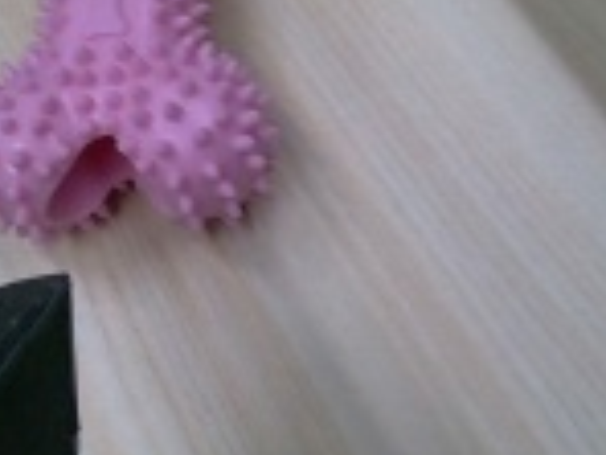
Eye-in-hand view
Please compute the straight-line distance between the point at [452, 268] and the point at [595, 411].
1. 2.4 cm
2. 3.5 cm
2

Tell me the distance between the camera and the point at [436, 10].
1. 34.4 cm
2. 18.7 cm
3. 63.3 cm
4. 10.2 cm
2

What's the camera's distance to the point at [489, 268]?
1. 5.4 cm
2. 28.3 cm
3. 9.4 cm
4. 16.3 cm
4

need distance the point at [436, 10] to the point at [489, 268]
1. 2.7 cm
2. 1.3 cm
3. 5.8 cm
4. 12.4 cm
3

